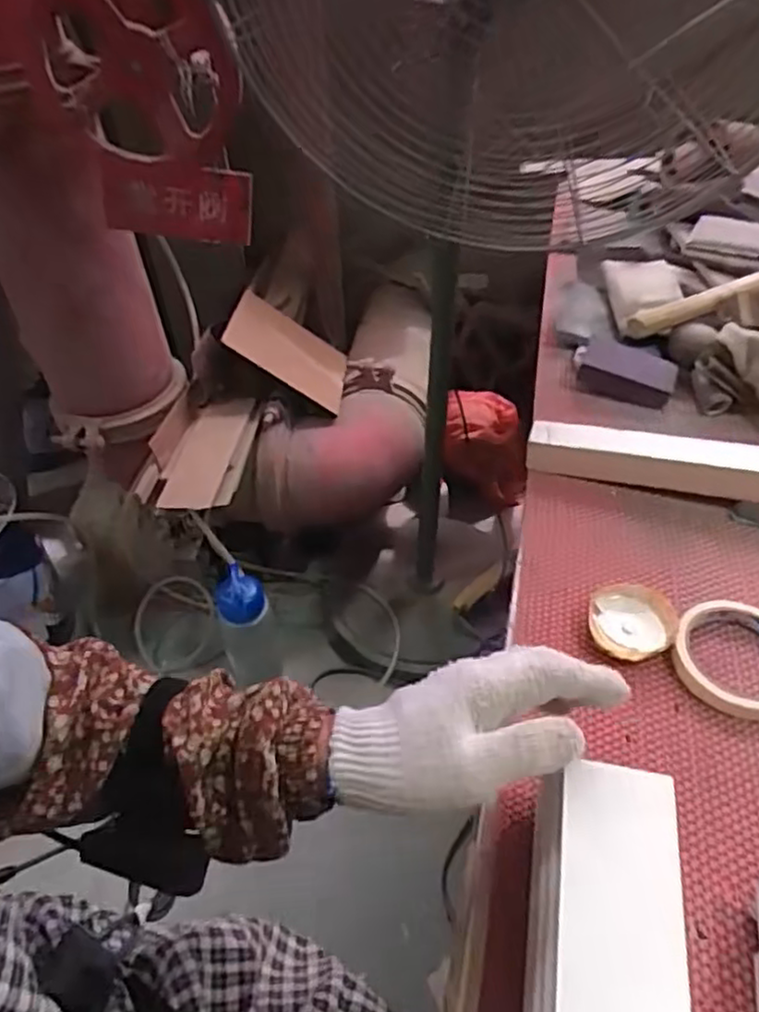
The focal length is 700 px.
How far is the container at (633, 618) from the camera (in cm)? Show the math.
Opposite edges: (587, 622), (678, 622)
True size ≈ 7.0 cm
Size in the image = 678 - 587 = 91 px
Distance from the camera = focal length * true size / size in the image = 700 * 7.0 / 91 = 53.8 cm
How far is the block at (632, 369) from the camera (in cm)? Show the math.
Opposite edges: (574, 359), (675, 386)
True size ≈ 11.4 cm
Size in the image = sqrt((675 - 574)^2 + (386 - 359)^2) = 105 px
Distance from the camera = focal length * true size / size in the image = 700 * 11.4 / 105 = 76.0 cm
